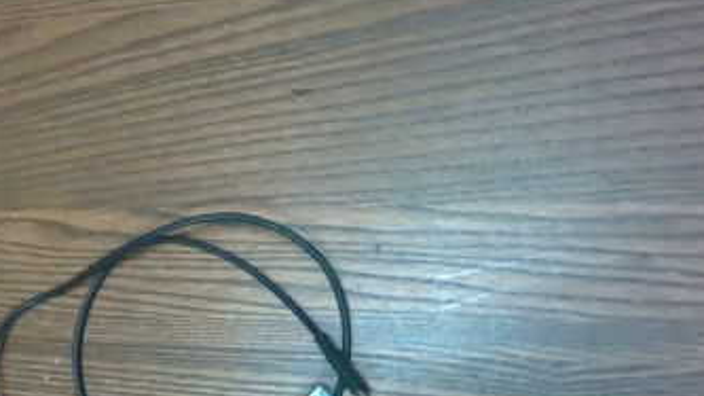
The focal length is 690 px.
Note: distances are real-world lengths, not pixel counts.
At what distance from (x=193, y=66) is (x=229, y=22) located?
3.2 centimetres

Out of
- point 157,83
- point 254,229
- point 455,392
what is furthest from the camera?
point 157,83

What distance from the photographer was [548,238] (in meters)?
0.34

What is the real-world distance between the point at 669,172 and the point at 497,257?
0.272 ft

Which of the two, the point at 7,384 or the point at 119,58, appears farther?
the point at 119,58

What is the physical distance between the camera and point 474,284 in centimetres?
33.7

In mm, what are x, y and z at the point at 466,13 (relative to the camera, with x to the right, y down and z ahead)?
(55, -92, 372)

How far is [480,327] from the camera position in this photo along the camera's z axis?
33.2 cm

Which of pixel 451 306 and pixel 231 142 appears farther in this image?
pixel 231 142

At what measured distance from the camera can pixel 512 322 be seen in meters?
0.33

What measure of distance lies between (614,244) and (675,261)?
0.03 m

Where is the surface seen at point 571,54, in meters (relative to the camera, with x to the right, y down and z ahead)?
(0.102, -0.068, 0.360)

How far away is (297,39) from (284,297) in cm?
14.0

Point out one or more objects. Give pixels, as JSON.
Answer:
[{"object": "looped cable", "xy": [225, 225]}]

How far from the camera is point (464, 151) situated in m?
0.35

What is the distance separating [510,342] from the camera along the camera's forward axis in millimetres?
329

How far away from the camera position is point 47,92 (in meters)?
0.39

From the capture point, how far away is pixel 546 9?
1.205ft
